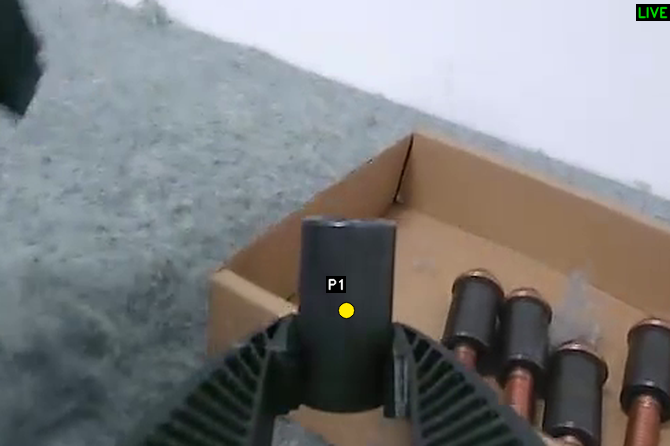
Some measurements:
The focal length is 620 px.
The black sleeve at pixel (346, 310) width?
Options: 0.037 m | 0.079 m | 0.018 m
0.018 m
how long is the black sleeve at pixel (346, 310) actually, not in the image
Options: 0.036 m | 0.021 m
0.036 m
